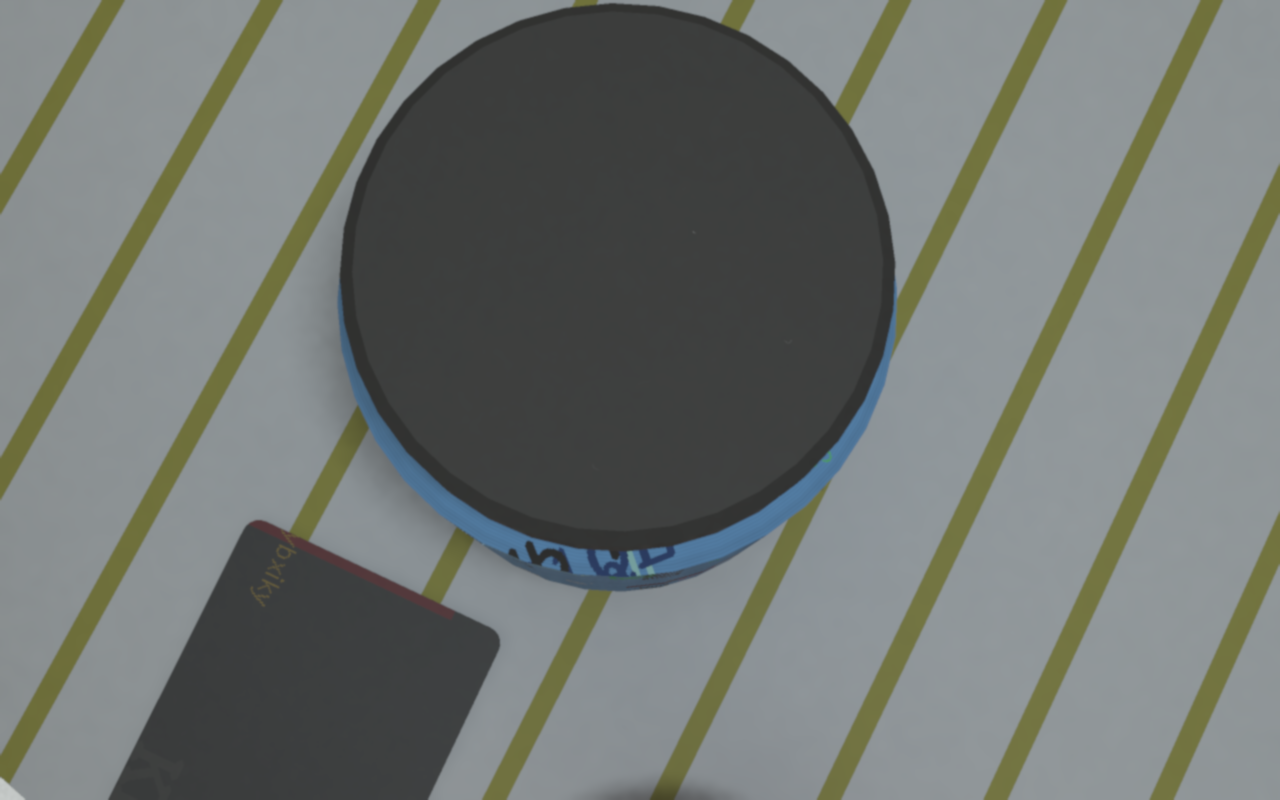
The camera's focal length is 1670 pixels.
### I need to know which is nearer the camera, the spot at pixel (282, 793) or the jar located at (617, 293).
The jar located at (617, 293) is in front.

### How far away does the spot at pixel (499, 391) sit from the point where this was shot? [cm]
Around 22.0 cm.

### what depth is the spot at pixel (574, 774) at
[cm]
That's 31.4 cm.

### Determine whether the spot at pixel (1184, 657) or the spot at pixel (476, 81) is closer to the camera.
The spot at pixel (476, 81) is nearer.

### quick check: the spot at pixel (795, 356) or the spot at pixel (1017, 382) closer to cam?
Looks like the spot at pixel (795, 356).

